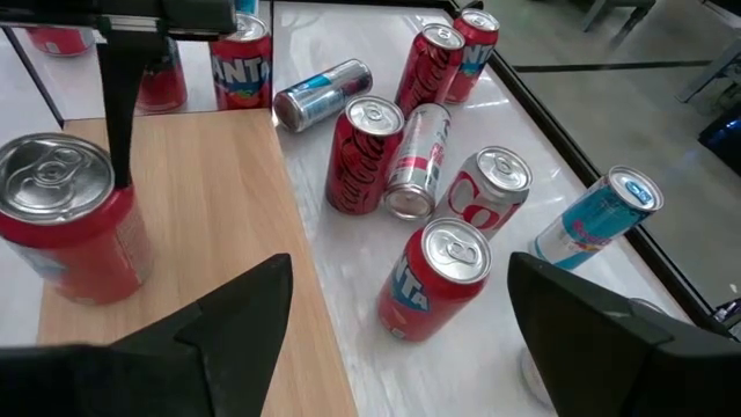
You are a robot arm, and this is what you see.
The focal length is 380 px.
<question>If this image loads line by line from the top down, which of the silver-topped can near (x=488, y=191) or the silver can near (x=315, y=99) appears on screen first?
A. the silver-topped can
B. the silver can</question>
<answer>B</answer>
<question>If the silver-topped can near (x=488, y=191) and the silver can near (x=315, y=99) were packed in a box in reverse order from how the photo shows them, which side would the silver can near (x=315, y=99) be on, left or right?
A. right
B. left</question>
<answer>A</answer>
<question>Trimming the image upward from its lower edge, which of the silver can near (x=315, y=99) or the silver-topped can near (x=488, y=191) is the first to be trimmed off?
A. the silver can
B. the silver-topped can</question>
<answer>B</answer>
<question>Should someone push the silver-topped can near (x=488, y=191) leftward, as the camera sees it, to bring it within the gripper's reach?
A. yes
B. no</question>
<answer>A</answer>
